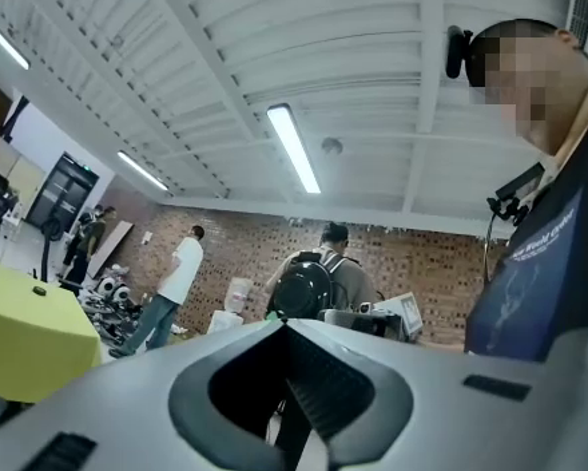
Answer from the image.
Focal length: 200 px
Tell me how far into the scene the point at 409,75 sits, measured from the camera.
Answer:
About 1.20 metres
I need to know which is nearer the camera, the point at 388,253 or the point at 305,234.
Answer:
The point at 388,253
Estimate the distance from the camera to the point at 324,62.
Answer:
About 1.29 metres
